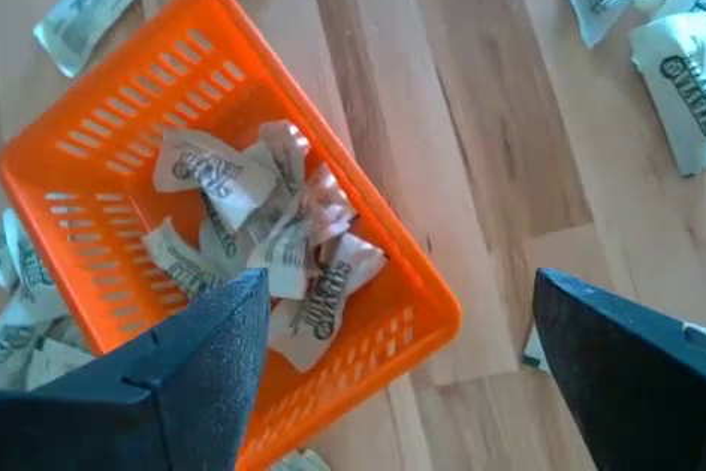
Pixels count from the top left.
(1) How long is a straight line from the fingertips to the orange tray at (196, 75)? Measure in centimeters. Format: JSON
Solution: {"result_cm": 14.6}
